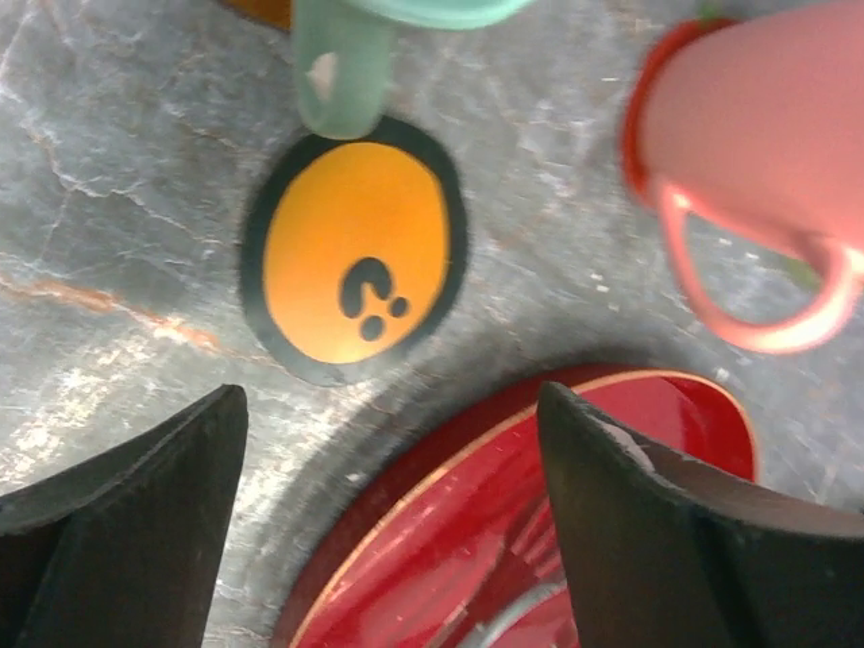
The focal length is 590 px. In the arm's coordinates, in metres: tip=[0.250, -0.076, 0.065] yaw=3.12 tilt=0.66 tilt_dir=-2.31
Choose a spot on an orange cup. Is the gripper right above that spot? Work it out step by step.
Orange cup: pixel (790, 134)
Spot straight below the gripper: (312, 323)
Offset right in the picture ~ 0.122 m
Offset up in the picture ~ 0.062 m
Picture right, in the arm's axes = (cos(yaw), sin(yaw)) = (cos(3.12), sin(3.12)) = (-1.000, 0.022)
Picture up, in the arm's axes = (-sin(yaw), cos(yaw)) = (-0.022, -1.000)
Move = offset right * picture right + offset up * picture up = 0.122 * (-1.000, 0.022) + 0.062 * (-0.022, -1.000) = (-0.123, -0.059) m
New position = tip + move = (0.250, -0.076) + (-0.123, -0.059) = (0.127, -0.135) m
Length of the move = sqrt((-0.123)**2 + (-0.059)**2) = 0.136 m
Lined up (within 0.02 m)? 0.136 >= 0.02, so no
